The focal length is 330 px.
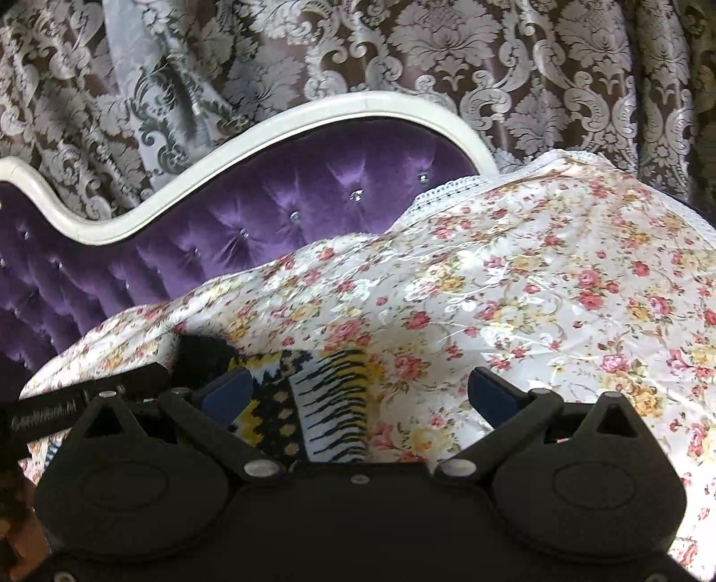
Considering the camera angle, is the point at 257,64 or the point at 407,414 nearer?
the point at 407,414

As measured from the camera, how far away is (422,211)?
0.445 m

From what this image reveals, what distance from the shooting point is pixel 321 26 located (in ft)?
1.135

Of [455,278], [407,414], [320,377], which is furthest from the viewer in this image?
[455,278]

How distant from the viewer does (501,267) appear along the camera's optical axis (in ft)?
1.035

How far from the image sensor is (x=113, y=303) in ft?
1.728

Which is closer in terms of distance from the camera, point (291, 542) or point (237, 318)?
point (291, 542)

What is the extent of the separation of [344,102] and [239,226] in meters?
0.236

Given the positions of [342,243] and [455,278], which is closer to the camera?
[455,278]

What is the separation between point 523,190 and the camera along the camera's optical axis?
0.407 m

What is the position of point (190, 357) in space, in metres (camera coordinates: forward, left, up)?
(0.350, 0.199, -0.074)

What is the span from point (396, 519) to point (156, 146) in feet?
1.830

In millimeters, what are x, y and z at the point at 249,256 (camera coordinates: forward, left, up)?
(484, 169, 57)

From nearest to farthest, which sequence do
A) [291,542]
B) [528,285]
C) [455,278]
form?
[291,542], [528,285], [455,278]

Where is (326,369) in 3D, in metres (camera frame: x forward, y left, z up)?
(0.255, 0.027, -0.058)

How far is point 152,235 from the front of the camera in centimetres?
48.3

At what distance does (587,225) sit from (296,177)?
38.1 centimetres

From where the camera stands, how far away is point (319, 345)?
1.016ft

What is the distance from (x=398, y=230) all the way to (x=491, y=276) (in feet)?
0.584

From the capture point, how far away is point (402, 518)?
0.147 ft

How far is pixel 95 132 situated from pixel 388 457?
72.2cm

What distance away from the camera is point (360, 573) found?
34 mm

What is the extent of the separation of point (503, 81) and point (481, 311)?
1.145 ft
